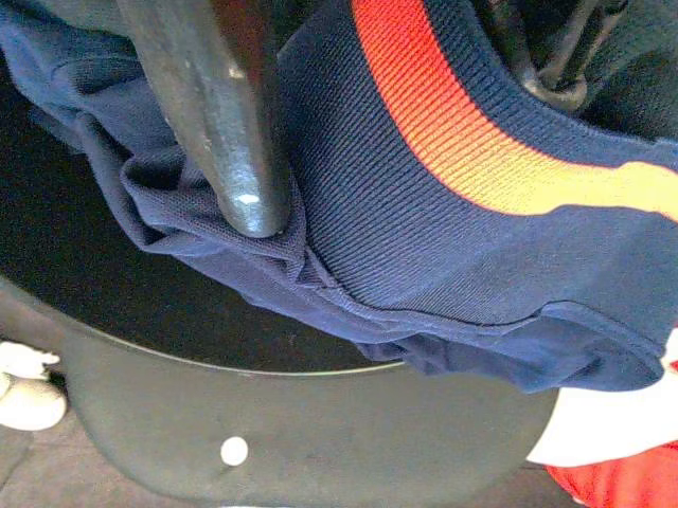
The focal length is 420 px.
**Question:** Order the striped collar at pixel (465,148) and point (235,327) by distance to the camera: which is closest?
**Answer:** striped collar at pixel (465,148)

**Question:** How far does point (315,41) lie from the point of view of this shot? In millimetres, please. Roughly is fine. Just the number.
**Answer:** 91

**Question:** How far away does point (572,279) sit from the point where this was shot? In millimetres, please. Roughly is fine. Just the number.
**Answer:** 119

